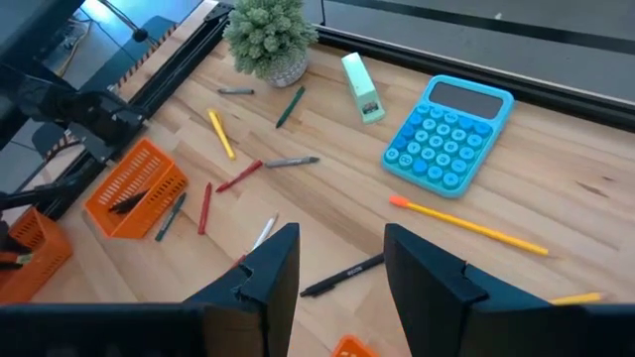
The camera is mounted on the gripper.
Estimate the camera's range to the blue calculator seen at column 451, row 136. In centimetres, please. -> roughly 39.3 cm
How far is point column 457, row 29 from where the picture was taken, in centimetres? -> roughly 161.4 cm
Taking depth into account, what's the distance between point column 376, row 84 and the blue calculator seen at column 451, row 136, in centimetres? -> roughly 16.7 cm
camera to point column 100, row 132 distance pls
In centimetres, please. -> roughly 62.7 cm
